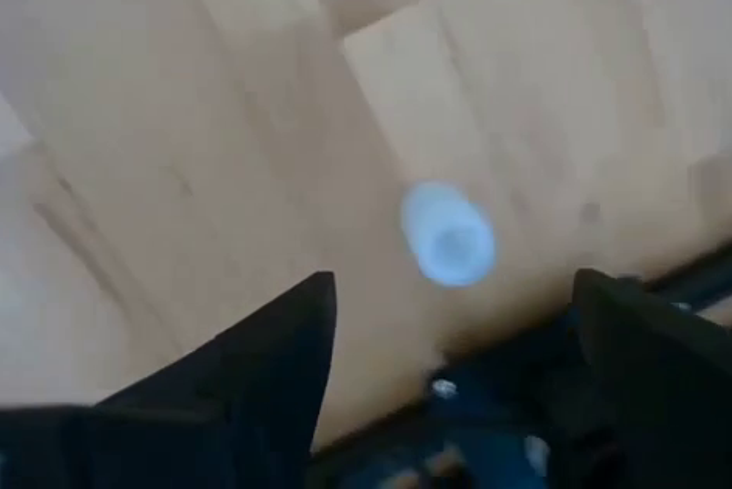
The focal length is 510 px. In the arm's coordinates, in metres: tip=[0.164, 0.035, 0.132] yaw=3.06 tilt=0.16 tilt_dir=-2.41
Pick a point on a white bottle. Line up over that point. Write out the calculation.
White bottle: at (447, 227)
Where the gripper would land: (407, 172)
Gap right in the image ≈ 0.011 m
Gap up in the image ≈ -0.012 m
Image right, in the arm's axes = (cos(yaw), sin(yaw)) = (cos(3.06), sin(3.06)) = (-0.997, 0.082)
Image up, in the arm's axes = (-sin(yaw), cos(yaw)) = (-0.082, -0.997)
Move = gap right × image right + gap up × image up = 0.011 × (-0.997, 0.082) + (-0.012) × (-0.082, -0.997) = (-0.010, 0.013) m
New position = tip + move = (0.164, 0.035) + (-0.010, 0.013) = (0.154, 0.048) m
Length of the move = √((-0.010)² + 0.013²) = 0.016 m
Lined up before the move (within 0.02 m)? 0.016 < 0.02, so yes
